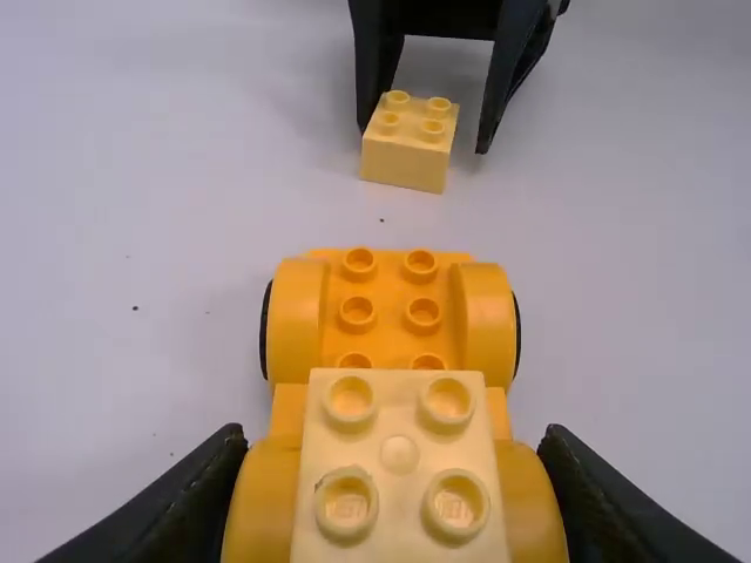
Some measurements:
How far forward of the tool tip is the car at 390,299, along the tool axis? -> around 34 mm
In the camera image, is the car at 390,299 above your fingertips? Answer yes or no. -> yes
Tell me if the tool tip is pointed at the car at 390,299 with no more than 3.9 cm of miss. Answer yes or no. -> yes
